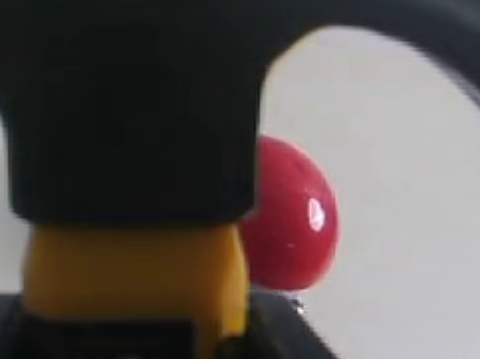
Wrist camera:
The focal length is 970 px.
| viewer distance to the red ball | 474 millimeters |
